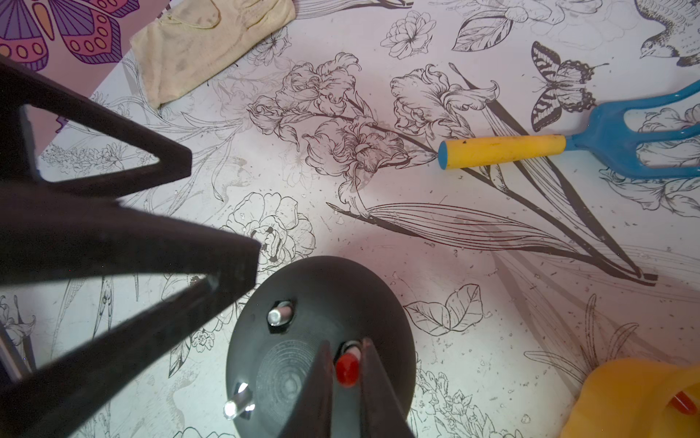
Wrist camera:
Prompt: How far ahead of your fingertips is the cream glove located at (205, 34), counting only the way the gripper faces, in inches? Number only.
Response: 13

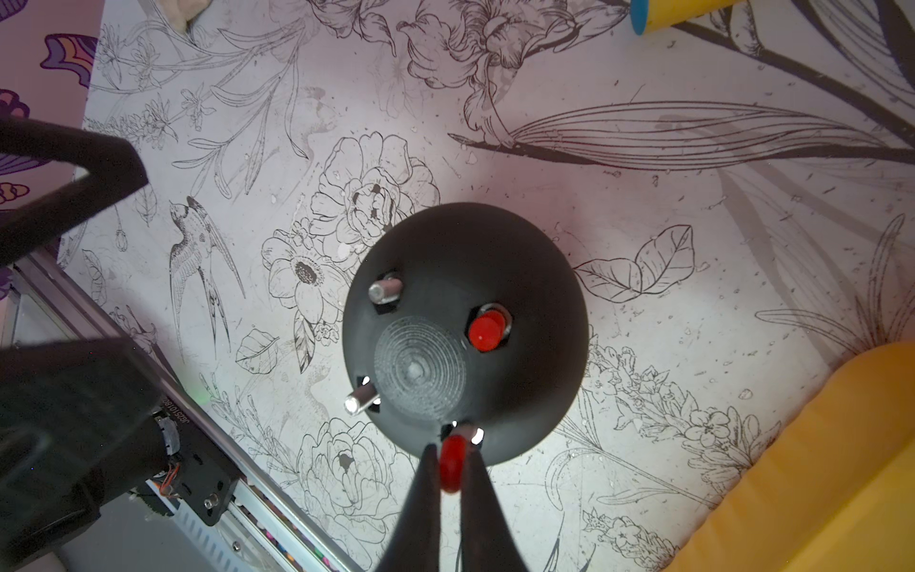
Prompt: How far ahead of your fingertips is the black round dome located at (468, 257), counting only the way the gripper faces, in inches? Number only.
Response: 2

